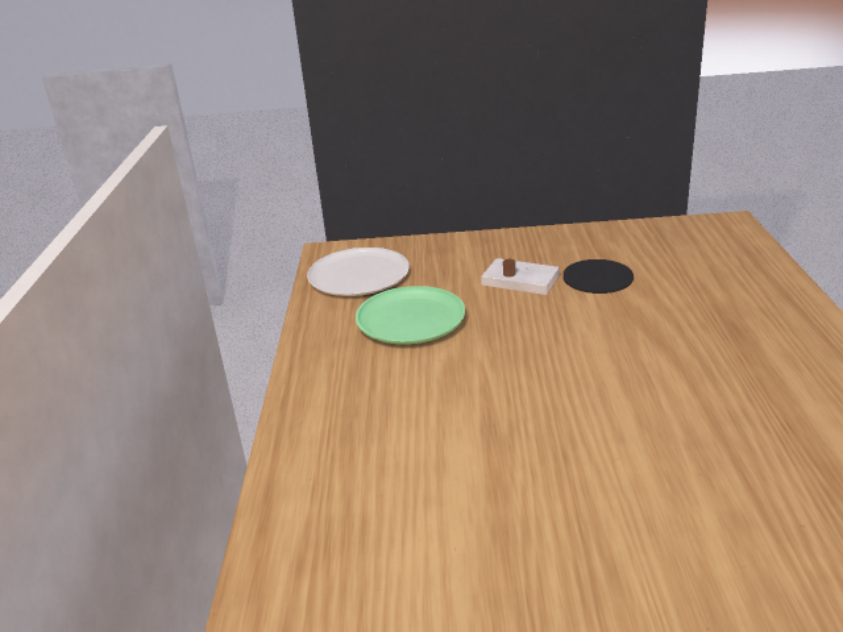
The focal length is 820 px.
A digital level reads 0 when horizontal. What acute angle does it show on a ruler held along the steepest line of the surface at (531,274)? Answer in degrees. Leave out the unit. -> 0
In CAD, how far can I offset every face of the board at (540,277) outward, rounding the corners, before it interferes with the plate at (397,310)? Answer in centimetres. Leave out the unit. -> 6.2
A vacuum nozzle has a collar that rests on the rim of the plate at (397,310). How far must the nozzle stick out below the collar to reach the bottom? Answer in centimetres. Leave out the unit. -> 1.1
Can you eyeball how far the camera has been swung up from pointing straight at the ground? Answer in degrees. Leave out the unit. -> 60
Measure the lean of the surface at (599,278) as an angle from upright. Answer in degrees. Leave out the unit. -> 90
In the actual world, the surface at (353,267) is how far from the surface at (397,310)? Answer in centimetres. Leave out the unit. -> 15.5
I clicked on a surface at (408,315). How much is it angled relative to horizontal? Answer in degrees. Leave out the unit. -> 0
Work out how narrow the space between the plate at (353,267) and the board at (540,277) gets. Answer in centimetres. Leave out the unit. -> 11.1
